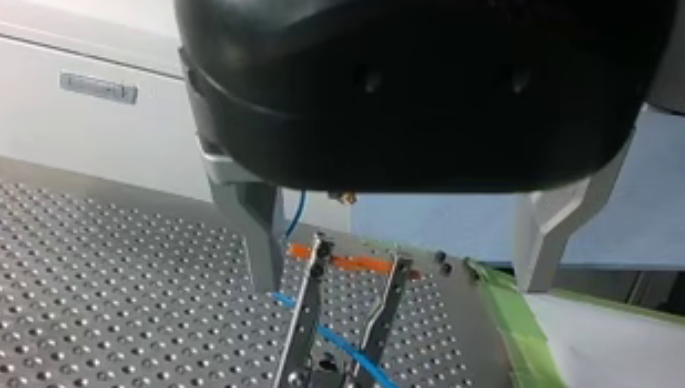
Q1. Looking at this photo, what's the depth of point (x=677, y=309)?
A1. 117.8cm

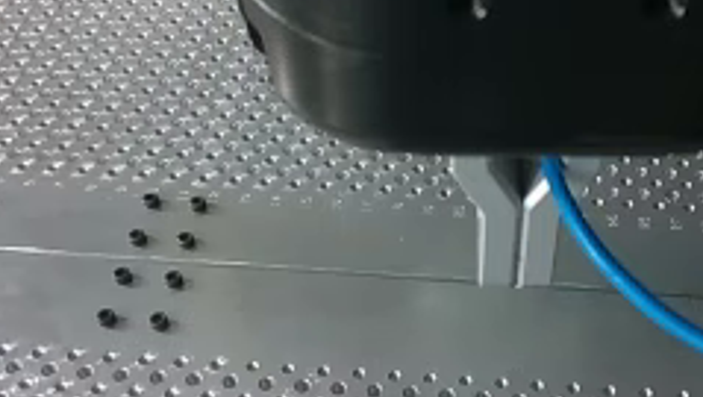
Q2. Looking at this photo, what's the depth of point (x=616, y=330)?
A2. 50.5cm

